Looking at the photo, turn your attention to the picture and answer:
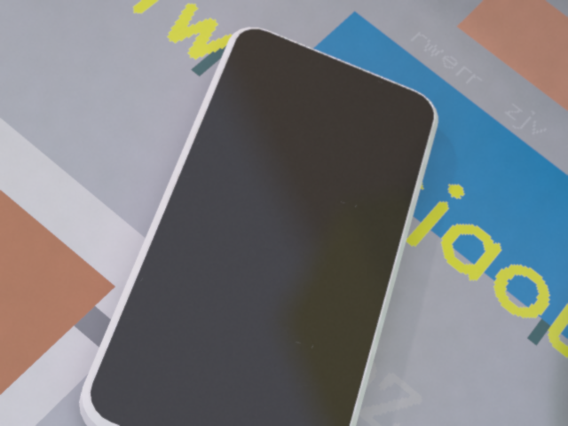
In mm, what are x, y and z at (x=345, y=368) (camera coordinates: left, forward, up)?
(-17, 361, -44)

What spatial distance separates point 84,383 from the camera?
34.0 centimetres

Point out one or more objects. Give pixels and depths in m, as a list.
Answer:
- phone [268,248]: 0.375 m

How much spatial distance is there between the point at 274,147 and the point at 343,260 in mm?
42

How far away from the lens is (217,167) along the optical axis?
386mm

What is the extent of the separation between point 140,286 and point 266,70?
9.1cm

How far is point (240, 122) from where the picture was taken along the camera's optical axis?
1.302 feet

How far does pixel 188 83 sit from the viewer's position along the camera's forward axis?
0.410m

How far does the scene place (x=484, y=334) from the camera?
1.279 ft

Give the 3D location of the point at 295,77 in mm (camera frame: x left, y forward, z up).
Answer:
(-4, 412, 43)

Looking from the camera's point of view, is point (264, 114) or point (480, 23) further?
point (480, 23)

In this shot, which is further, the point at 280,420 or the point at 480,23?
the point at 480,23

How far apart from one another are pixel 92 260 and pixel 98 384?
0.043m

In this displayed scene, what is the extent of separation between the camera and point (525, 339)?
39.3 centimetres

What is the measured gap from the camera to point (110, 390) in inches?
13.34

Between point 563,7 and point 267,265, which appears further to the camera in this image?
point 563,7

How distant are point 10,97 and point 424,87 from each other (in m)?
0.138

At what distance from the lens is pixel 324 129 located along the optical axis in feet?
1.327
